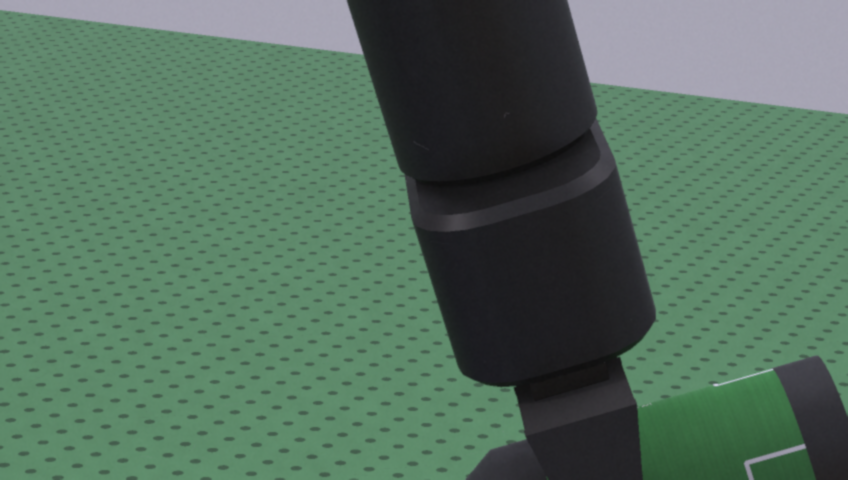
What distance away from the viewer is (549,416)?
58.8 centimetres

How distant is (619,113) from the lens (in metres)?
4.85

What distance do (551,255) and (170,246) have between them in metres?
3.30

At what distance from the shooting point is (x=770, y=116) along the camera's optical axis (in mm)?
4844

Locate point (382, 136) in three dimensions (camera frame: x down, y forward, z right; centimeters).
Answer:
(-22.7, 461.9, -9.1)

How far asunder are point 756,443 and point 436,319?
9.356 feet

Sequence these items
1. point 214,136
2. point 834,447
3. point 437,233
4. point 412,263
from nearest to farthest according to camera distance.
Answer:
point 437,233, point 834,447, point 412,263, point 214,136

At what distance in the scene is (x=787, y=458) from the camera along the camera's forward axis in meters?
0.63

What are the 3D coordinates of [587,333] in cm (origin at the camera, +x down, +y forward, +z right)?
(2.6, 58.8, 4.6)

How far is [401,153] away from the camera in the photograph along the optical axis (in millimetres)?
607

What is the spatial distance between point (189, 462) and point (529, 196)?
2.38 metres

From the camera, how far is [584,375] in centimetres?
59.7

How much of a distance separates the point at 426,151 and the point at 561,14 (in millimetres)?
54

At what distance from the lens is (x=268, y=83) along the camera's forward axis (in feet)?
16.68

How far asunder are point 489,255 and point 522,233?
11 millimetres

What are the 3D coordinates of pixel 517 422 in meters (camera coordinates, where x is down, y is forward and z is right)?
(0.266, 3.066, 0.136)

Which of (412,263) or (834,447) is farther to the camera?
(412,263)

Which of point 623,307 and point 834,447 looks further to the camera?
point 834,447

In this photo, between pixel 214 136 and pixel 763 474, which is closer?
pixel 763 474

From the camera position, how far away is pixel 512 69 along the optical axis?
0.58 metres

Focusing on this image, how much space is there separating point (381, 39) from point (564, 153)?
0.06 metres

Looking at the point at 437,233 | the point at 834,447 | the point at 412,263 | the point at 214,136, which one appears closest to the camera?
the point at 437,233

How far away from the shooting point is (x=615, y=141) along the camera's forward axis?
15.118ft
